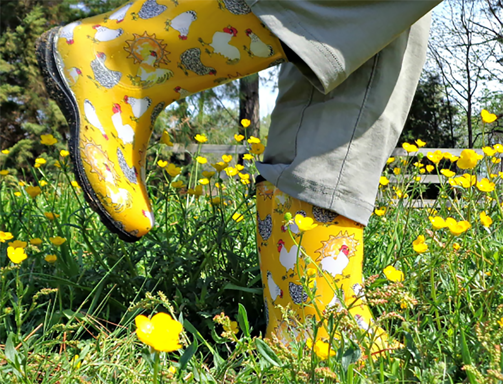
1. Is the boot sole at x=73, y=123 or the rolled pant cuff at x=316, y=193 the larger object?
the boot sole
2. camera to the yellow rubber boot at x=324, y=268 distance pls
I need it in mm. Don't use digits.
nine hundred fifty millimetres
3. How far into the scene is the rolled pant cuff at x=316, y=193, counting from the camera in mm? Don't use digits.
nine hundred forty-one millimetres
